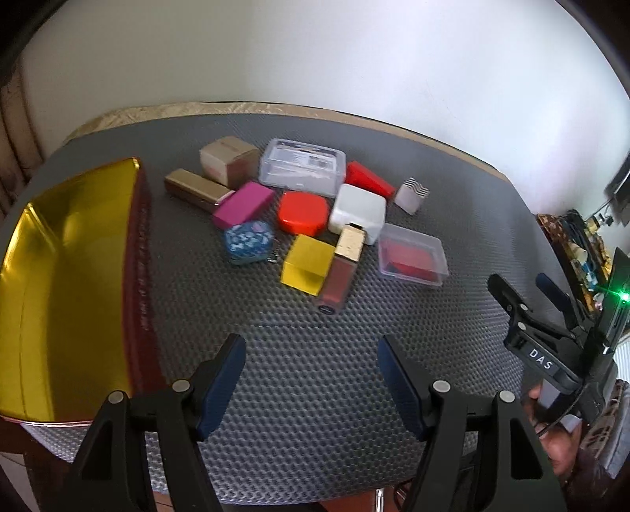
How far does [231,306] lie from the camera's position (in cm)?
17.3

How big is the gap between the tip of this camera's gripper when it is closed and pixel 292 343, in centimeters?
4.2

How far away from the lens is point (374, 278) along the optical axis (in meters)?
0.209

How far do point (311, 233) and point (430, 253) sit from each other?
0.120m

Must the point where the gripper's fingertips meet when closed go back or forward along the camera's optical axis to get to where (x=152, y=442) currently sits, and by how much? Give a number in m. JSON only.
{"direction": "back", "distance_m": 0.024}

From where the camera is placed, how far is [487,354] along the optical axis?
18.7 cm

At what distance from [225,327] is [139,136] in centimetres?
36.3

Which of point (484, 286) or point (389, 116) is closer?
point (484, 286)

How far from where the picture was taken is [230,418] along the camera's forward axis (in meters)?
0.131

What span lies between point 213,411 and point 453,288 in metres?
0.242

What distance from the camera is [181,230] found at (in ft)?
0.653

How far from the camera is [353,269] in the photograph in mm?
187

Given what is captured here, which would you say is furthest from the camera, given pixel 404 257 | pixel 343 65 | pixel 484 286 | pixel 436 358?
pixel 343 65

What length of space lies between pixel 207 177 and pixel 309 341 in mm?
192

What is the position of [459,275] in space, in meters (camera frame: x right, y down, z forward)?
(0.167, 0.005, 0.235)

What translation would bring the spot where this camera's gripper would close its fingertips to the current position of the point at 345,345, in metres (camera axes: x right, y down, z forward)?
(0.026, 0.021, 0.041)

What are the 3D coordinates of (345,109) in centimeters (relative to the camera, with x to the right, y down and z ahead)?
(7.7, -35.7, 44.4)

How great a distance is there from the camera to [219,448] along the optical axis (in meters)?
0.117

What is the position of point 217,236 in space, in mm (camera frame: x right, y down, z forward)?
(-83, -30, 203)

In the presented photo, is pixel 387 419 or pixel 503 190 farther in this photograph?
pixel 503 190

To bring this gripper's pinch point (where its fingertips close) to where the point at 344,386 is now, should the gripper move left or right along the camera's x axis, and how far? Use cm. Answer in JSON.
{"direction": "right", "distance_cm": 2.4}

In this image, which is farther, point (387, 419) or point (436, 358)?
point (436, 358)

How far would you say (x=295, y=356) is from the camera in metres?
0.162

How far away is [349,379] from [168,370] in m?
0.129

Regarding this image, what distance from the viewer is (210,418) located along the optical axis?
6.4 centimetres

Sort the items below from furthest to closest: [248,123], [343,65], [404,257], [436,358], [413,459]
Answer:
1. [343,65]
2. [248,123]
3. [404,257]
4. [436,358]
5. [413,459]

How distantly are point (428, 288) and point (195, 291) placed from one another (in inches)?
8.23
